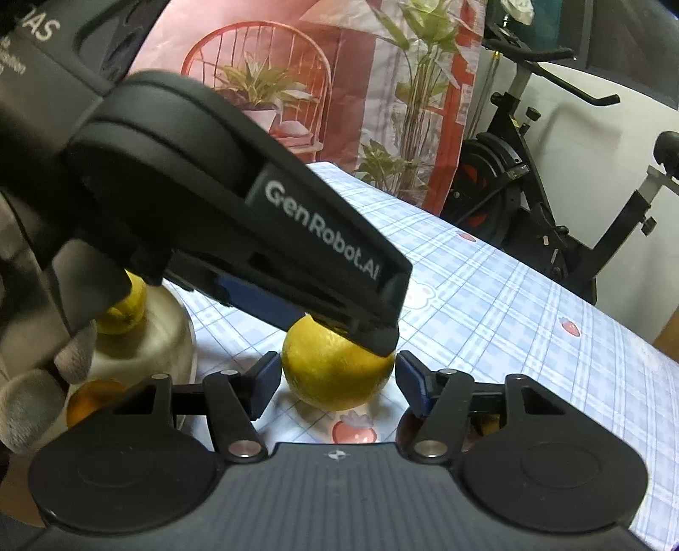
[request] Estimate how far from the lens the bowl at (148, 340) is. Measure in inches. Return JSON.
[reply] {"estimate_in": 6.7}
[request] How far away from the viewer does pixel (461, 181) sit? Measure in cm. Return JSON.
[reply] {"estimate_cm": 110.8}
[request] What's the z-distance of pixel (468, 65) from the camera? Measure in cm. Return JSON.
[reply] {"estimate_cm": 79.8}
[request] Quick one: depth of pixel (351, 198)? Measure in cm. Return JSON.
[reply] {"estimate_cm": 42.0}
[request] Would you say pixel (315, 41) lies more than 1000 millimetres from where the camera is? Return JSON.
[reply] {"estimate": false}
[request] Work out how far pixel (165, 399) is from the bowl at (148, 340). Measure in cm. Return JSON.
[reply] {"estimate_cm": 12.5}
